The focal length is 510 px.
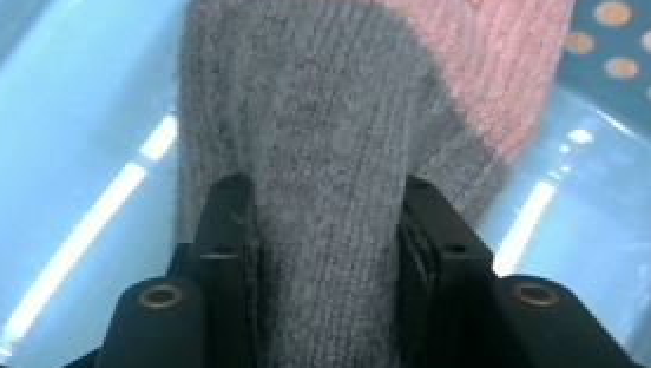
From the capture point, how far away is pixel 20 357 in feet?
0.498

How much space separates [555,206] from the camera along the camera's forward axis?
0.181 meters

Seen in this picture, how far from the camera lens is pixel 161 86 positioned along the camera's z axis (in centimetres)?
17.6

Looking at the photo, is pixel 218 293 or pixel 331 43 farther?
pixel 331 43

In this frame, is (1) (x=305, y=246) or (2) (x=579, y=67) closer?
(1) (x=305, y=246)

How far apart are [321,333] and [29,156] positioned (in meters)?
0.133

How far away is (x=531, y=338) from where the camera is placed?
0.218ft

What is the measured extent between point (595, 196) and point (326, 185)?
0.426ft

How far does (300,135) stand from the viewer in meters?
0.096

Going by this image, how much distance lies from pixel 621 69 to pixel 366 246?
0.416 ft

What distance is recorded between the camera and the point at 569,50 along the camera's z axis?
175mm

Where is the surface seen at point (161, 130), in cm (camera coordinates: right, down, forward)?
(-5.6, -1.8, 17.2)

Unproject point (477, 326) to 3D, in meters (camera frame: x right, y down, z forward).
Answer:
(0.023, 0.022, 0.078)

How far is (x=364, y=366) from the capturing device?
0.084m

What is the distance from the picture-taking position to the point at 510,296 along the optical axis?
2.99 inches

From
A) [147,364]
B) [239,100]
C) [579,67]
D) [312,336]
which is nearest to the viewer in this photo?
[147,364]

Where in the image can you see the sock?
(314, 178)

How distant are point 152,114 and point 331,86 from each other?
96mm
